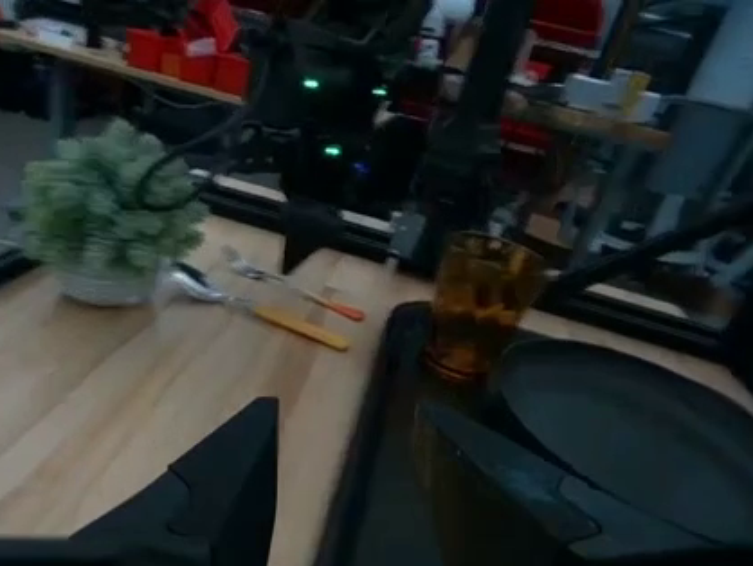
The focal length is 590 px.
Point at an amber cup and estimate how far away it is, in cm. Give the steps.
Position in the image: (489, 278)
Opposite edges: (457, 380), (503, 239)
Span in pixels = √((503 − 457)² + (380 − 239)²) = 148 px
Physical span ≈ 12.8 cm
Depth = focal length × physical span ÷ span in pixels = 590 × 12.8 ÷ 148 = 51.0 cm
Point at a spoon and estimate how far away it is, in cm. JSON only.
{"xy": [184, 276], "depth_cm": 55.1}
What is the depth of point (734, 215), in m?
0.615
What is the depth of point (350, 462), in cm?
37.6
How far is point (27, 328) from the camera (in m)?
0.449
